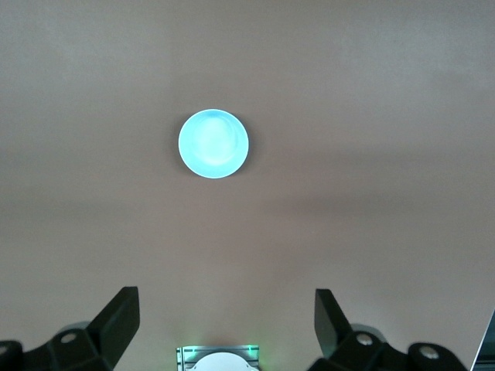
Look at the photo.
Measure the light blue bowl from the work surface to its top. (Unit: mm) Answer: about 29 mm
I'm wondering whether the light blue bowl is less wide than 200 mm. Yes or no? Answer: yes
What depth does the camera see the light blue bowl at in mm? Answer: about 556 mm
